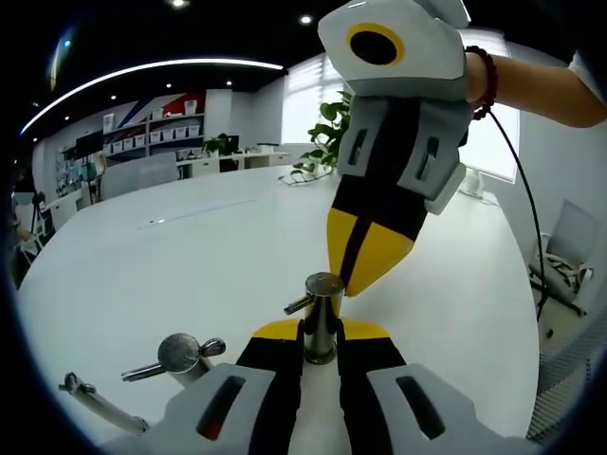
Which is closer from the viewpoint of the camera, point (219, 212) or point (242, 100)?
point (219, 212)

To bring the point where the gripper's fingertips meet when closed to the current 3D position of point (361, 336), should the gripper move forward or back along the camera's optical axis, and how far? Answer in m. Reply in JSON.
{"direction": "back", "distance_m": 0.031}

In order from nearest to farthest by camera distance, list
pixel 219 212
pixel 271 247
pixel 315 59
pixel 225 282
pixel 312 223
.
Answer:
pixel 225 282, pixel 271 247, pixel 312 223, pixel 219 212, pixel 315 59

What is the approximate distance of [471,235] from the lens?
0.334 meters

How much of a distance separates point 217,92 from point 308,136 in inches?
120.14

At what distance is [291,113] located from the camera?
3.496m

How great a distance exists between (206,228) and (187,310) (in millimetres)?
189

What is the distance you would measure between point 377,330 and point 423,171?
0.274ft

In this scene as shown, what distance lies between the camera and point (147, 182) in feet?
2.266

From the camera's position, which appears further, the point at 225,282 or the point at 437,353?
the point at 225,282

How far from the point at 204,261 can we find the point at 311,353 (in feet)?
0.569

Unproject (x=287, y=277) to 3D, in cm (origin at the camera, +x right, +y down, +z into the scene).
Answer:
(-3.0, 4.8, 20.3)

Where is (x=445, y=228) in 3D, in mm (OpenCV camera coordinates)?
(269, -5, 359)

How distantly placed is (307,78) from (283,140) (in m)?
1.441

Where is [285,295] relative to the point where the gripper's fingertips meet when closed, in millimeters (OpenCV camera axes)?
(-33, 1, 62)

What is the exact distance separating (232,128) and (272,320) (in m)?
5.495

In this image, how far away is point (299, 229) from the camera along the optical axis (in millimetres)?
314

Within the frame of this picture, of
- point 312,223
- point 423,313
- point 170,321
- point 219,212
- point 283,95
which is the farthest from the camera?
point 283,95

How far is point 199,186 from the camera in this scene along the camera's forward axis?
629mm

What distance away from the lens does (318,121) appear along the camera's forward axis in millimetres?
3057

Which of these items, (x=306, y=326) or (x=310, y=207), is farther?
(x=310, y=207)

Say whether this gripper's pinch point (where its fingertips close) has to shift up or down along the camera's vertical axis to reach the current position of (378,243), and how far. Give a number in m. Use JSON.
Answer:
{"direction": "up", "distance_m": 0.053}

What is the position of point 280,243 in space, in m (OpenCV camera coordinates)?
(-0.049, 0.016, 0.270)

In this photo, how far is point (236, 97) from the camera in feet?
13.534

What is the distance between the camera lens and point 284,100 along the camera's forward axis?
3573 mm

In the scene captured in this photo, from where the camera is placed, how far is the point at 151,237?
0.841 feet

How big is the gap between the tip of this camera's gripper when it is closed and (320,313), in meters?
0.029
